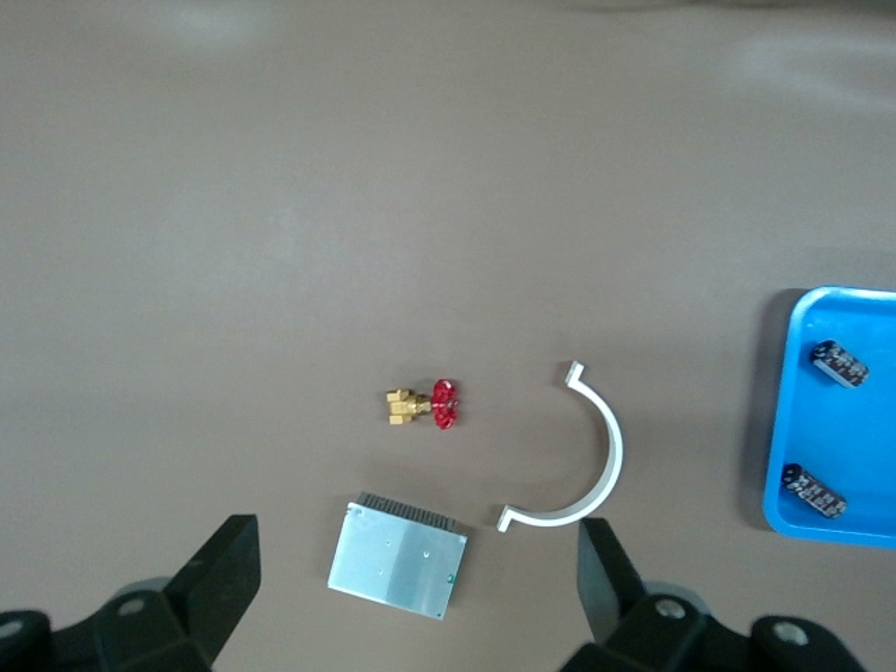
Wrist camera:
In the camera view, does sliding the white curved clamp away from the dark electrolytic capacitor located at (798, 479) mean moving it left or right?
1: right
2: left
2
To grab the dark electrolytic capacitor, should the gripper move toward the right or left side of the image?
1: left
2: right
2
